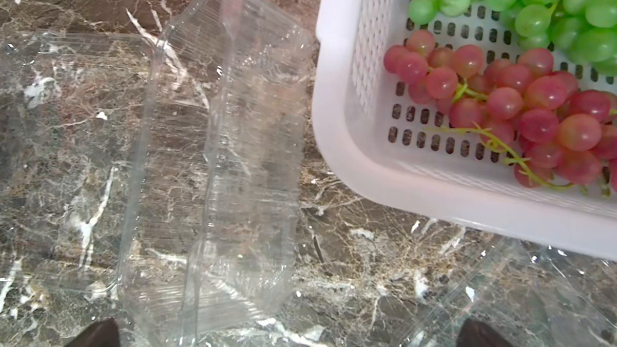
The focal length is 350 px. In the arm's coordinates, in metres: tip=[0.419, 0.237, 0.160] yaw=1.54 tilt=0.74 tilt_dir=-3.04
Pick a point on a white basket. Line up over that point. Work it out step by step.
White basket: at (341, 92)
Going straight down, the gripper lands at: (311, 281)
Gap right in the picture: about 0.019 m
Gap up in the picture: about 0.084 m
Picture right, in the arm's axes = (cos(yaw), sin(yaw)) = (cos(1.54), sin(1.54)) = (0.031, 1.000)
Picture up, in the arm's axes = (-sin(yaw), cos(yaw)) = (-1.000, 0.031)
Move = gap right * picture right + gap up * picture up = 0.019 * (0.031, 1.000) + 0.084 * (-1.000, 0.031) = (-0.083, 0.022) m
Goal = tip + move = (0.419, 0.237) + (-0.083, 0.022) = (0.336, 0.259) m
Length of the move = sqrt((-0.083)^2 + 0.022^2) = 0.086 m
Lined up before moving (within 0.02 m)? 0.086 >= 0.02, so no
